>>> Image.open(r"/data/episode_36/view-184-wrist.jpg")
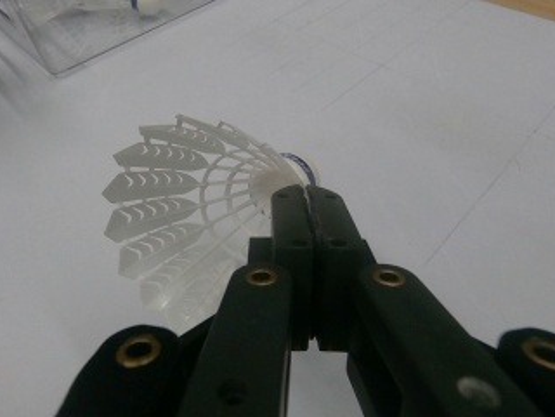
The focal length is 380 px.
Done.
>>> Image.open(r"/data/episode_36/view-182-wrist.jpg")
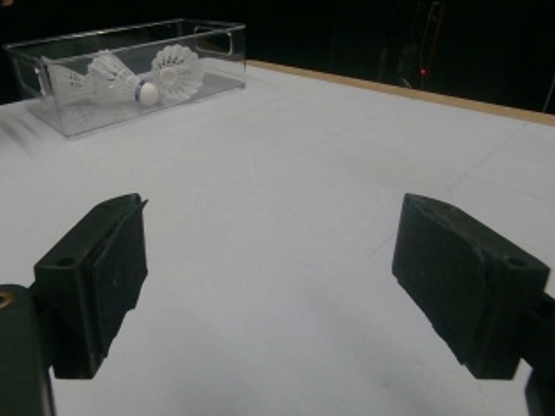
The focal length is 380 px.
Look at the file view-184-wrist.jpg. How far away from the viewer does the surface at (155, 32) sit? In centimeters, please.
34.9
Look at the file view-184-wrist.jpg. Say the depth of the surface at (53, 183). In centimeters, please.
24.0
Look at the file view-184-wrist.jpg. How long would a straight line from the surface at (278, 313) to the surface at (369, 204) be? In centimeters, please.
16.5
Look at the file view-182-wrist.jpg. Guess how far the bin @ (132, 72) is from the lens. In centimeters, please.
38.8
